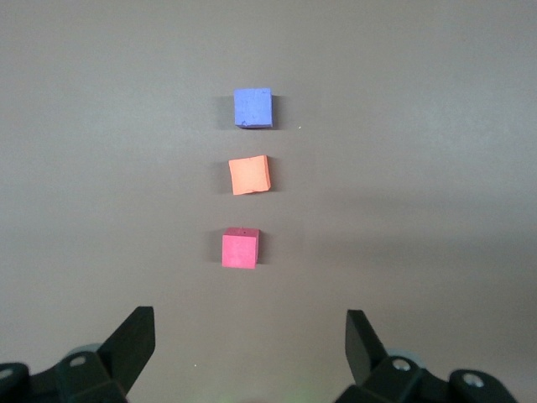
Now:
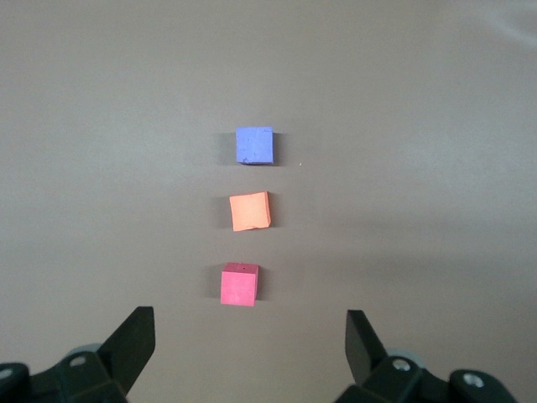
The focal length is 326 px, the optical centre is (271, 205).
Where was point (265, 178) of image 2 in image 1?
[264, 142]
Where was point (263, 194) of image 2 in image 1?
[263, 157]
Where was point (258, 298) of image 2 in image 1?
[258, 262]
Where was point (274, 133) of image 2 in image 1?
[273, 96]
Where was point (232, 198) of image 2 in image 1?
[231, 162]
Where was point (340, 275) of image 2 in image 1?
[340, 239]
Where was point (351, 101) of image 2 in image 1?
[352, 60]
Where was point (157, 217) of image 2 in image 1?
[157, 183]
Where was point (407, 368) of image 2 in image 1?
on the gripper
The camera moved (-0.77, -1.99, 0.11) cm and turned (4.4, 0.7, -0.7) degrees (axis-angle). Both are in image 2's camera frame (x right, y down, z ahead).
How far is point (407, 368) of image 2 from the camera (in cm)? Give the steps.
Match in image 1: it moves with the camera, so can't triangulate
Estimated depth ≈ 10.1 cm
